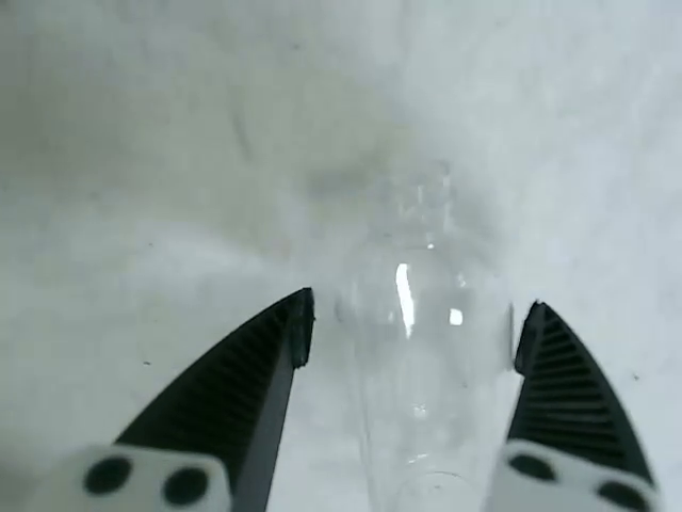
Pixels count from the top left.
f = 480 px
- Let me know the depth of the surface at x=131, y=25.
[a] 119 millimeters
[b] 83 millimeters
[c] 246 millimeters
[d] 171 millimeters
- [a]
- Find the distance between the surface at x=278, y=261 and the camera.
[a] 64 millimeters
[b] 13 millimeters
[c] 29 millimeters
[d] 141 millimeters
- [d]
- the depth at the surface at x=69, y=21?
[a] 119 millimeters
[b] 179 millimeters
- [a]
